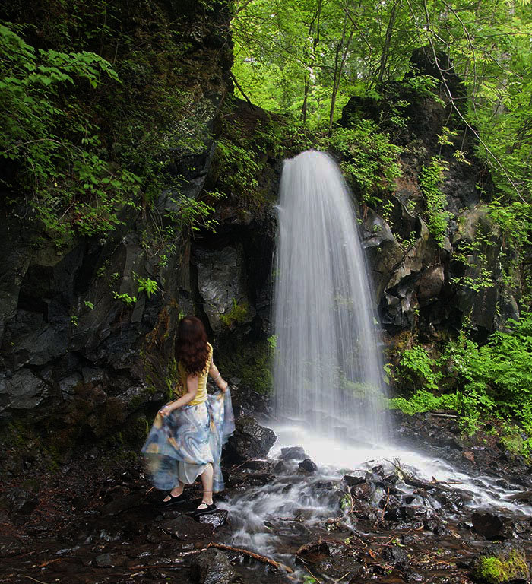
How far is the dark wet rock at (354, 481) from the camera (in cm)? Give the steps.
Edge pixels: (343, 478), (365, 482)
Real size ≈ 30.5 cm
Apparent size = √((365 − 343)² + (482 − 478)²) = 22 px
Focal length ≈ 390 px
Distance = focal length × real size / apparent size = 390 × 30.5 / 22 = 540.7 cm
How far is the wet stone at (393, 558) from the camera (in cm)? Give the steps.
Edge pixels: (382, 547), (408, 566)
Real size ≈ 29.7 cm
Apparent size = √((408 − 382)² + (566 − 547)²) = 32 px
Distance = focal length × real size / apparent size = 390 × 29.7 / 32 = 362.0 cm
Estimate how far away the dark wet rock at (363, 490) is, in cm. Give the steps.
Edge pixels: (350, 491), (374, 491)
Real size ≈ 31.4 cm
Apparent size = 374 − 350 = 24 px
Distance = focal length × real size / apparent size = 390 × 31.4 / 24 = 510.2 cm
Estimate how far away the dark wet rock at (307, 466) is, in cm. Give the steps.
Edge pixels: (298, 466), (317, 466)
Real size ≈ 27.3 cm
Apparent size = 317 − 298 = 19 px
Distance = focal length × real size / apparent size = 390 × 27.3 / 19 = 560.4 cm
